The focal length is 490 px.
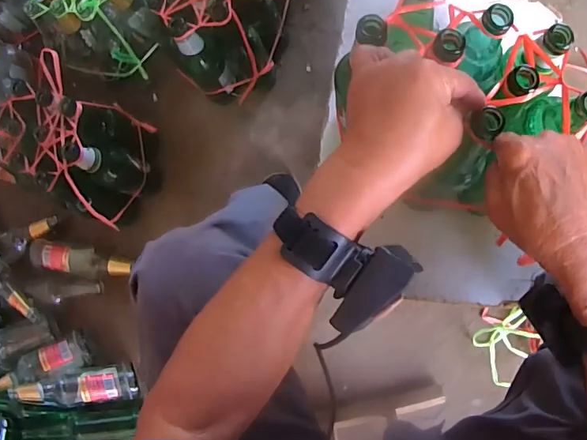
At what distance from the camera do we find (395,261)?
1.042 ft

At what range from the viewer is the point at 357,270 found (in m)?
0.33

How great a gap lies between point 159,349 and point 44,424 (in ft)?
2.12

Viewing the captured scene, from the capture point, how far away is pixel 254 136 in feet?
2.90

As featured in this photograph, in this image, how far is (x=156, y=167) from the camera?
901 mm

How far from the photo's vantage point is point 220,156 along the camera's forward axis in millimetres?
891

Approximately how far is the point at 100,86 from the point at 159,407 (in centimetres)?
83.5

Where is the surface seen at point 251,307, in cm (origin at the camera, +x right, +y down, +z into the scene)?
(-2.8, 5.6, 31.0)

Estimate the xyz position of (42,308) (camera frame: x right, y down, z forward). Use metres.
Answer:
(-0.521, 0.192, 0.891)

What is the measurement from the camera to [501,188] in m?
0.31

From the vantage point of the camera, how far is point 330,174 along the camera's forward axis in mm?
339

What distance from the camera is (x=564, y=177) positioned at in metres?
0.29

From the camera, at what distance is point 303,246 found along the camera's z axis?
1.044 ft

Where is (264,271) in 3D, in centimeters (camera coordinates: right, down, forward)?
(-2.0, 3.4, 32.2)
